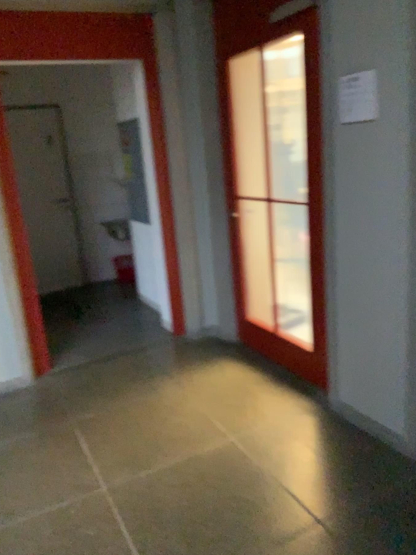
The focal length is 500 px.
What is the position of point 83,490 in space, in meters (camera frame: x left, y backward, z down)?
(0.56, -2.25, 0.96)

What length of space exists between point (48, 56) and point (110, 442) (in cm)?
238

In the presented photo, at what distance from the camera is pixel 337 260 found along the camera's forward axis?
252cm

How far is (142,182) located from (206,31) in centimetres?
139

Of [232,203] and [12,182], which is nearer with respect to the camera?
[12,182]

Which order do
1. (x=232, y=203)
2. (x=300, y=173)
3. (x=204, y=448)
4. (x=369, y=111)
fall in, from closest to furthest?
(x=369, y=111)
(x=204, y=448)
(x=232, y=203)
(x=300, y=173)

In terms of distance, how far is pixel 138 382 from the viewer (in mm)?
3243

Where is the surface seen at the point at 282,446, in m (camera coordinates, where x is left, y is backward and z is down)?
(-0.36, -2.42, 0.82)

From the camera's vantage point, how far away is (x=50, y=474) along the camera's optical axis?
7.83 ft

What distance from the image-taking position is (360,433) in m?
2.51

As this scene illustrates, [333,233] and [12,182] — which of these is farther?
[12,182]

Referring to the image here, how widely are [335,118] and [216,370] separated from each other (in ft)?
5.86

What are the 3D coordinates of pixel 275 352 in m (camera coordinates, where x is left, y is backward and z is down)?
(-0.46, -3.34, 0.50)

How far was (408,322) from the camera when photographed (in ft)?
6.96

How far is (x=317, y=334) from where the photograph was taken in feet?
9.44

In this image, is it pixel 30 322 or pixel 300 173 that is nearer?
pixel 30 322

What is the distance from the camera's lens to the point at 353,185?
230 centimetres

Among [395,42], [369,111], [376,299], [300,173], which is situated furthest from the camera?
[300,173]

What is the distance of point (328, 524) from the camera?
6.31 ft

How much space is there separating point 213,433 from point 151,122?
224 centimetres

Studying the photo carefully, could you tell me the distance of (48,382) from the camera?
3350 millimetres

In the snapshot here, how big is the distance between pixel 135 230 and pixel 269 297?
1.60 meters

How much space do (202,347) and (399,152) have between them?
2.18 metres
